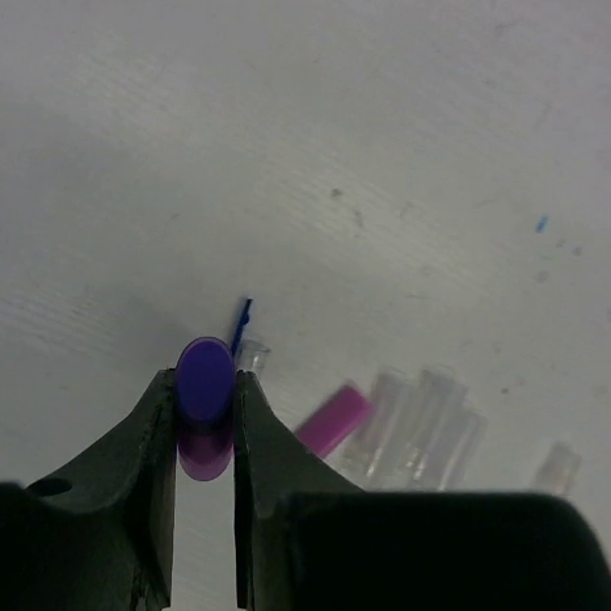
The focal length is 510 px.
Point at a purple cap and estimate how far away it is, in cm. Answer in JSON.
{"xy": [340, 414], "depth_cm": 18.9}
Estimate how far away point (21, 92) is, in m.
0.162
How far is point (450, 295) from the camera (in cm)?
18.6
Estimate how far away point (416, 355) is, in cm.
19.0
